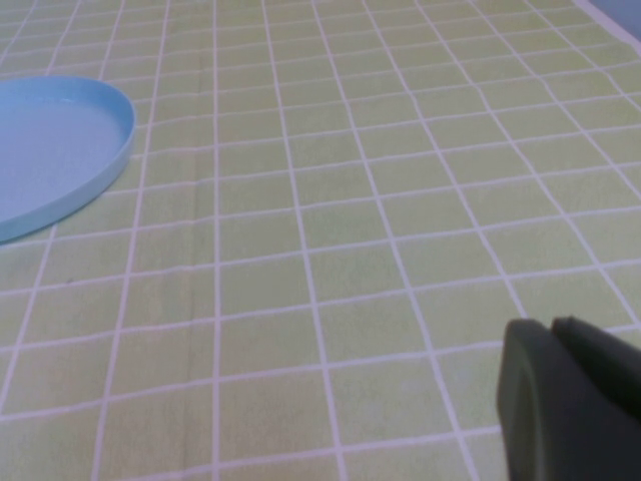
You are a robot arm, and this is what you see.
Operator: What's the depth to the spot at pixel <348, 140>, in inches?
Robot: about 16.6 inches
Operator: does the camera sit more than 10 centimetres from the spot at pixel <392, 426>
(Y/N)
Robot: Y
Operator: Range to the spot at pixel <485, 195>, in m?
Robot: about 0.366 metres
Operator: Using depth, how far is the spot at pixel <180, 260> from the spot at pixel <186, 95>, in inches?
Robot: about 7.8 inches
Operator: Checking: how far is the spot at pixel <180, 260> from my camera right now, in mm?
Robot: about 341 millimetres
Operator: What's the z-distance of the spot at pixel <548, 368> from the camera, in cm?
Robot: about 9.6 centimetres
